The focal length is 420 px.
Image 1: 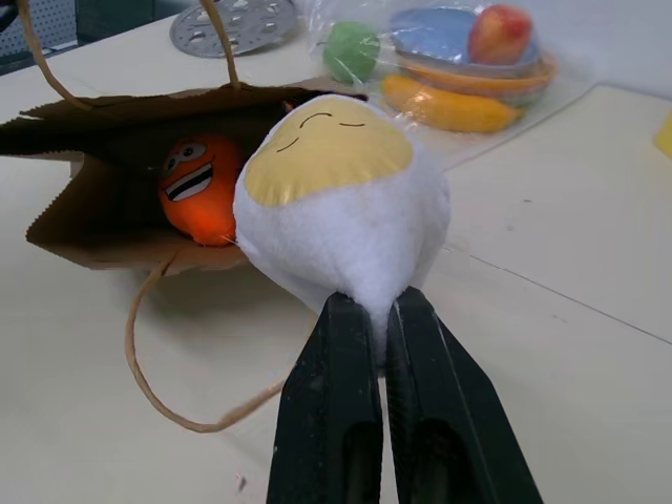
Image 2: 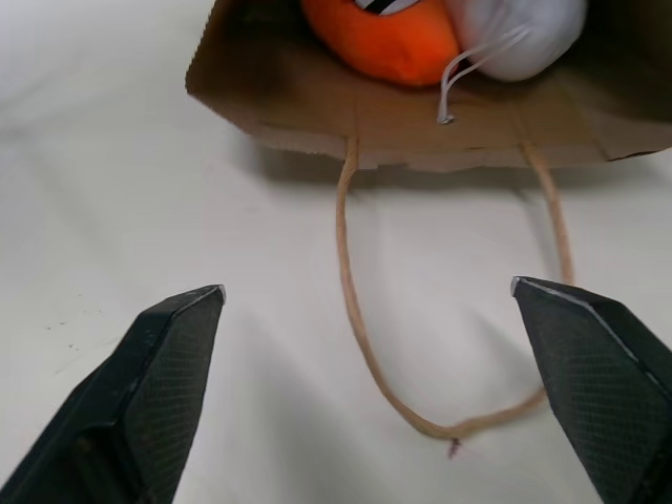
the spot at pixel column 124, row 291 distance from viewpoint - 151 millimetres
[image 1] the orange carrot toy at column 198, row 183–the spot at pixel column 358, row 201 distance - 186 millimetres
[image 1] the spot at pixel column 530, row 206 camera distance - 380 millimetres
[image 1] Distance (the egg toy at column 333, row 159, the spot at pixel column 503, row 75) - 415 millimetres
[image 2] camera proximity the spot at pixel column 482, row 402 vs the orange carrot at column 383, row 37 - The spot at pixel column 482, row 402
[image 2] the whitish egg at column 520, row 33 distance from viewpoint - 169 millimetres
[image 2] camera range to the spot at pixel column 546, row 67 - 198 millimetres
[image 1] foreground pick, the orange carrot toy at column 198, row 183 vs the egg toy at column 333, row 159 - The egg toy
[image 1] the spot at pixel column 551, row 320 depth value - 297 millimetres
